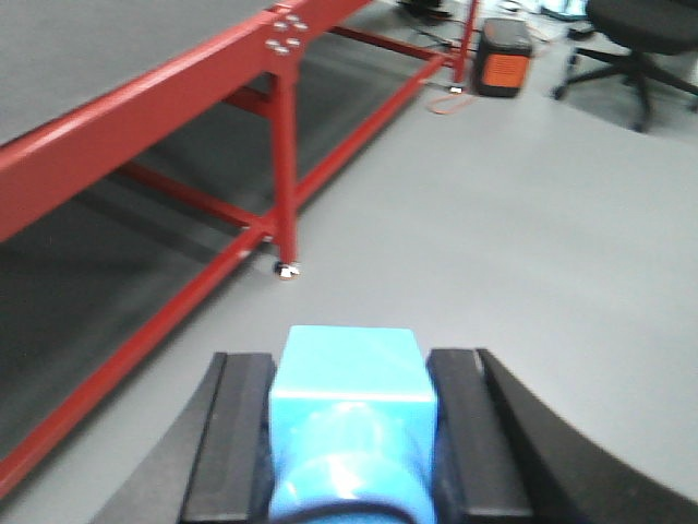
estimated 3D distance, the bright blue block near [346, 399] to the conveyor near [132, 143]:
32.5 inches
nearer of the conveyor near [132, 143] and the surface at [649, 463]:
The conveyor near [132, 143]
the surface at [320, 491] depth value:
3.4 inches
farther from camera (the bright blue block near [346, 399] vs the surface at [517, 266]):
The surface at [517, 266]
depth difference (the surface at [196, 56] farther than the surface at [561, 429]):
31.5 inches
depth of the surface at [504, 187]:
77.0 inches
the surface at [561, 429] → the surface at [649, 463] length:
53.5 inches
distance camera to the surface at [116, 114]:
31.5 inches
